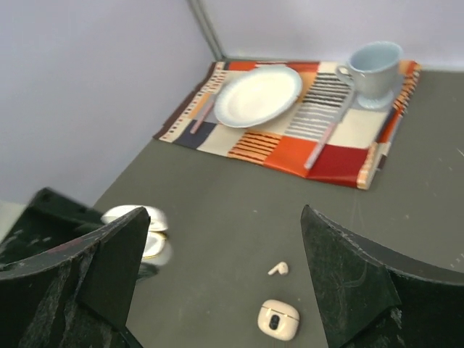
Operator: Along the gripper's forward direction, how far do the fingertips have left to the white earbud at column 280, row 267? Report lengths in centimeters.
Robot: 8.8cm
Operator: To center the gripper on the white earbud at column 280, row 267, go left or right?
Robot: right
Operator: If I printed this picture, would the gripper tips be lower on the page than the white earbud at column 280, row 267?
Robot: no
